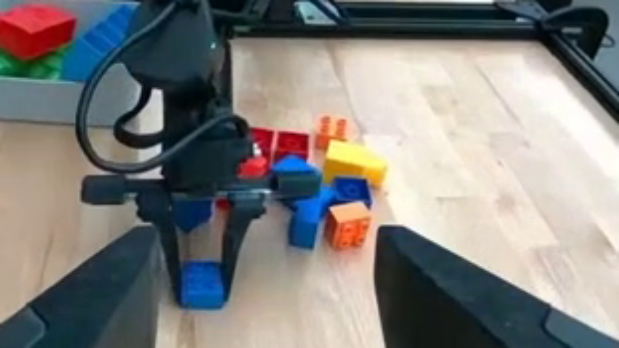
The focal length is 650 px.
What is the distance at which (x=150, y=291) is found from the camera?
0.306 ft

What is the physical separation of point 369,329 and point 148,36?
0.271m

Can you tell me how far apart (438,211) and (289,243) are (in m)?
0.148

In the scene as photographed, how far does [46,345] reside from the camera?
2.51 inches

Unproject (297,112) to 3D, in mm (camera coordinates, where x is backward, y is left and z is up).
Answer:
(-713, 15, 68)

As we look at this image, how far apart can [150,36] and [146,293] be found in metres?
0.358

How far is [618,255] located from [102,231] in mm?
445

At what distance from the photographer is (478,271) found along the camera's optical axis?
0.092m

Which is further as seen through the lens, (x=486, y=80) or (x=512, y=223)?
(x=486, y=80)

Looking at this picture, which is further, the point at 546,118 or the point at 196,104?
the point at 546,118

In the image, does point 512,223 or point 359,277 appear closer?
point 359,277

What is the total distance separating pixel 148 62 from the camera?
1.363ft

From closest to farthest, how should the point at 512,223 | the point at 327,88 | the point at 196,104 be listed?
the point at 196,104 < the point at 512,223 < the point at 327,88

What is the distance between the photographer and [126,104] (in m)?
0.635

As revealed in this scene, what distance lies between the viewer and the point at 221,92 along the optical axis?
0.498 meters

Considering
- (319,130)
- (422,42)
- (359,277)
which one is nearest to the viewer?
(359,277)

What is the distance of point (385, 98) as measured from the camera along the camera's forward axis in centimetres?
75.5

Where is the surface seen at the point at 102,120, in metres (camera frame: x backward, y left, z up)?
(-0.638, 0.212, 0.055)

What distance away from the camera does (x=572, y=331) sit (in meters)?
0.075

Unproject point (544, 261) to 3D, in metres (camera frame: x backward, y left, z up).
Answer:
(-0.589, -0.195, -0.073)

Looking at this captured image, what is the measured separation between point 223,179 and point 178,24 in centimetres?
11.3

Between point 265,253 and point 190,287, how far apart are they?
8.4 cm

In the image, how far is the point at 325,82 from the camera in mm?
768
